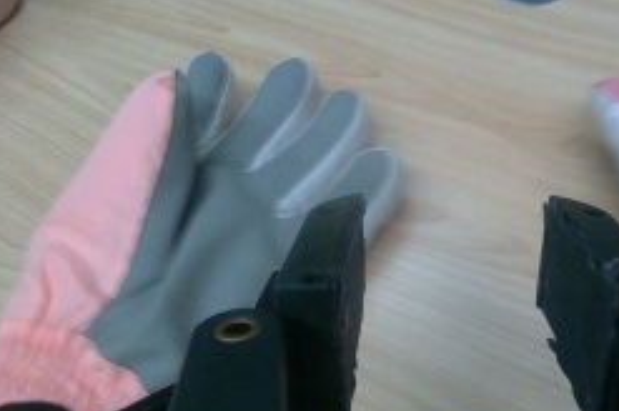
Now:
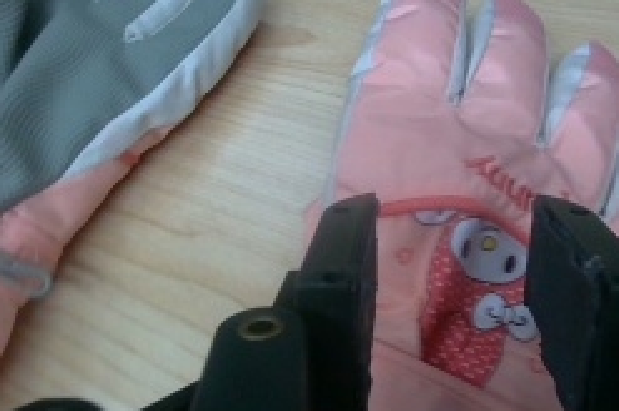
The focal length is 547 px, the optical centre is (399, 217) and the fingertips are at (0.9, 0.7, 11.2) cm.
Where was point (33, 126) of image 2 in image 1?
[191, 305]
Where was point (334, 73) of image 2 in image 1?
[464, 257]
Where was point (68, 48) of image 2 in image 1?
[225, 223]
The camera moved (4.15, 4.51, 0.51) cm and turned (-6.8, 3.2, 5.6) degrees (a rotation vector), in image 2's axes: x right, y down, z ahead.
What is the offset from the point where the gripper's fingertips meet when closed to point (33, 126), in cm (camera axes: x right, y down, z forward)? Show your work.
Match in image 1: (191, 305)
Lens distortion: small
Without the rotation = (191, 305) rotated by (6.8, -3.2, -5.6) degrees = (165, 262)
Parallax in y = 262 - 126 = 136 px
Pixels from centre = 262 - 217 = 45 px
Depth = (focal length * move down - pixels from centre * move ahead) / parallax = (547 * 4.51 - 45 * 0.51) / 136 = (2466.97 - 22.95) / 136 = 2444.02 / 136 = 18.0 cm
Right of the camera: about -12.2 cm
Down from the camera: about -3.0 cm
Offset = (right, down, depth) - fingertips = (-12.2, -3.0, 18.0) - (0.9, 0.7, 11.2) = (-13.1, -3.7, 6.8) cm
Between the fingers? no
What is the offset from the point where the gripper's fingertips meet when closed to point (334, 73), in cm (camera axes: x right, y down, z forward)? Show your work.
Match in image 1: (464, 257)
Lens distortion: small
Without the rotation = (464, 257) rotated by (6.8, -3.2, -5.6) degrees = (434, 187)
Parallax in y = 187 - 73 = 114 px
Pixels from centre = 187 - 217 = -30 px
Depth = (focal length * move down - pixels from centre * move ahead) / parallax = (547 * 4.51 - (-30) * 0.51) / 114 = (2466.97 - (-15.3)) / 114 = 2482.27 / 114 = 21.8 cm
Right of the camera = (x - centre x) * depth / focal length = (334 - 399) * 21.8 / 547 = -2.6 cm
Down from the camera = (y - centre y) * depth / focal length = (73 - 217) * 21.8 / 547 = -5.7 cm
Offset = (right, down, depth) - fingertips = (-2.6, -5.7, 21.8) - (0.9, 0.7, 11.2) = (-3.5, -6.4, 10.6) cm
Between the fingers? no
